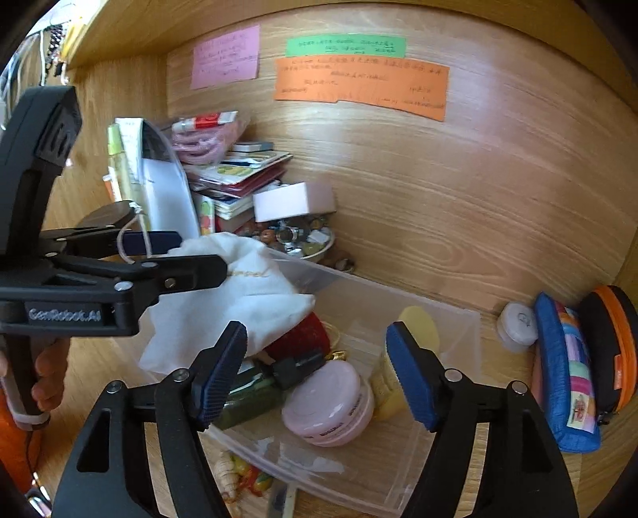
Question: How far away from the viewer does the point at <188, 289> sit?
Answer: 11.7 cm.

Question: How far away from the viewer does the point at <438, 218> sit?
Answer: 25.4 cm.

Question: How far away from the viewer does the point at <321, 263> sit?
Answer: 29.2 cm.

Question: How far away from the viewer does the point at <197, 272> sit?
Answer: 12.2 cm.

